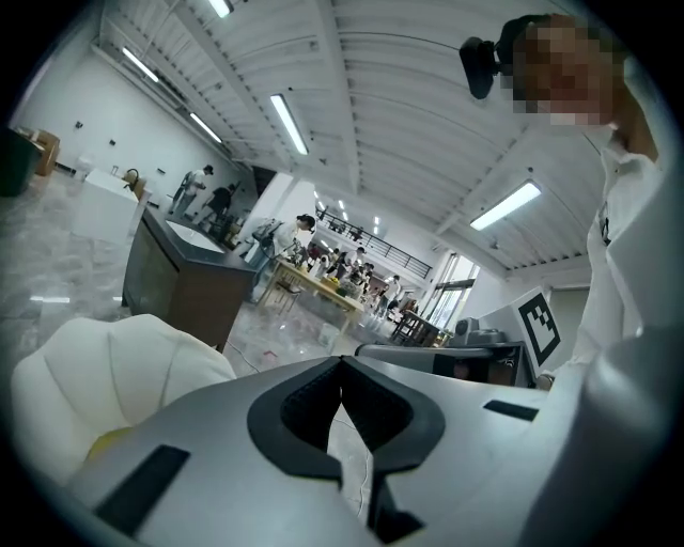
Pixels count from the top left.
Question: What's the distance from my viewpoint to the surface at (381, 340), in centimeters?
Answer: 317.2 cm or so.

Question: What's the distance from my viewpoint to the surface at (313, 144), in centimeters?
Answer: 264.0 cm or so.

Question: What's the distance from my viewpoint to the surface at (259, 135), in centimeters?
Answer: 283.3 cm or so.

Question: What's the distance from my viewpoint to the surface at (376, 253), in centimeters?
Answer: 479.4 cm or so.

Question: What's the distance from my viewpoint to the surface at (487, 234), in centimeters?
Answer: 229.4 cm or so.

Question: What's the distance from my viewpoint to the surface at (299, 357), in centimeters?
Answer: 162.7 cm or so.

